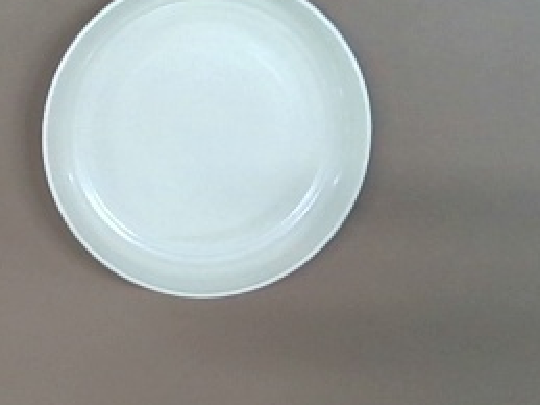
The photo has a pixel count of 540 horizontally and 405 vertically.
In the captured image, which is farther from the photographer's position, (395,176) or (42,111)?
(395,176)

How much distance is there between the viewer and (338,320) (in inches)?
21.82

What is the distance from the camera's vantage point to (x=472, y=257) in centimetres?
56.0

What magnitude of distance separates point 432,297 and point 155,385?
195mm

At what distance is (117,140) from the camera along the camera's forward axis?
49.4 cm

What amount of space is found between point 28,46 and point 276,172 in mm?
172

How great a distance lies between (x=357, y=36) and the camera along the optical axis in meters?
0.51

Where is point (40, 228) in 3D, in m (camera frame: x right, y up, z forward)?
(-0.147, -0.017, 0.504)

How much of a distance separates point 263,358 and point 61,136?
203 millimetres

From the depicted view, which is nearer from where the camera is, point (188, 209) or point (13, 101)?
point (13, 101)

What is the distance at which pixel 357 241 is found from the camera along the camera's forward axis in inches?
21.39

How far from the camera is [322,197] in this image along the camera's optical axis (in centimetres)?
51.8

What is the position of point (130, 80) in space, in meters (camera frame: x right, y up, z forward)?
(-0.085, 0.074, 0.488)

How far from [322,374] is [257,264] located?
98 mm

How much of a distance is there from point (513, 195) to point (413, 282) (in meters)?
0.08

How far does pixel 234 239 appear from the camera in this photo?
1.715ft

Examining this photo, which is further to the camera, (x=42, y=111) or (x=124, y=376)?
(x=124, y=376)

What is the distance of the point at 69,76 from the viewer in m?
0.47

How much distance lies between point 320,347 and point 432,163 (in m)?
0.14

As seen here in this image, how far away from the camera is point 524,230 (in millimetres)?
562

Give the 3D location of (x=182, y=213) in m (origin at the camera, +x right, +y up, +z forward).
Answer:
(-0.056, -0.007, 0.513)
